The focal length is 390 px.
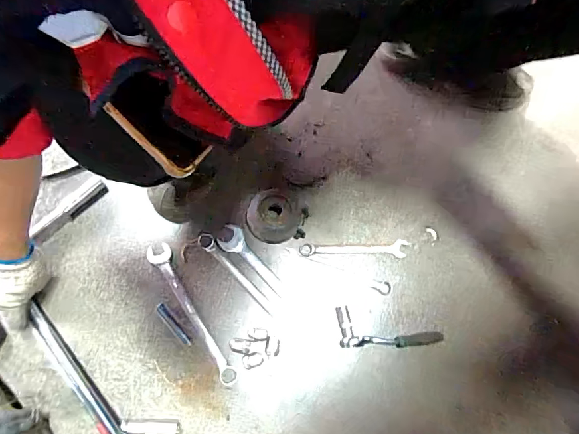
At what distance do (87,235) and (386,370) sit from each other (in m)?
0.517

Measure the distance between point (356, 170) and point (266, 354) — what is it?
13.49 inches

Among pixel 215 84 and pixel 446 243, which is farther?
pixel 446 243

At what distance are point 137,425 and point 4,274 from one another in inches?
10.71

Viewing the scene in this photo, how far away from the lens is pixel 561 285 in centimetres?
64.2

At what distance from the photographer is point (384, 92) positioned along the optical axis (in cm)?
71.5

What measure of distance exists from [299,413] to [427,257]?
319 mm

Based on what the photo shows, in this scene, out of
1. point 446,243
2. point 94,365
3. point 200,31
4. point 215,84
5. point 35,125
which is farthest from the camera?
point 446,243

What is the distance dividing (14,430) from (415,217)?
2.135 ft

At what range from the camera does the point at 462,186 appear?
0.693 metres

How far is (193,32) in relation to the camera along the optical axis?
7.36 inches

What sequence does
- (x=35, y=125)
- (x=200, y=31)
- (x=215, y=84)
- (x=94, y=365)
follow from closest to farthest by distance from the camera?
(x=200, y=31) → (x=215, y=84) → (x=35, y=125) → (x=94, y=365)

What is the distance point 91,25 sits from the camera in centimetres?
20.4

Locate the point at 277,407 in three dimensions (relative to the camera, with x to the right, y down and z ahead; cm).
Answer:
(-1.8, 28.3, 56.7)

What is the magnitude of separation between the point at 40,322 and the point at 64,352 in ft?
0.185

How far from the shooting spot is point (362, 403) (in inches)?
22.56

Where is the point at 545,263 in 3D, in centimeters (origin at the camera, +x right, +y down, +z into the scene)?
(42.5, 7.9, 65.9)

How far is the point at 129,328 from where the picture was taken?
0.582 m

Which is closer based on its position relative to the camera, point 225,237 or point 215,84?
point 215,84

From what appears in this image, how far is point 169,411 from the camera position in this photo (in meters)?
0.550

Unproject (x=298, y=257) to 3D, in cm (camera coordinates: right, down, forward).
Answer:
(1.4, 6.6, 63.4)

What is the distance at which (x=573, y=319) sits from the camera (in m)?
0.615

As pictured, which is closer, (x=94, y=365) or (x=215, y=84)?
(x=215, y=84)
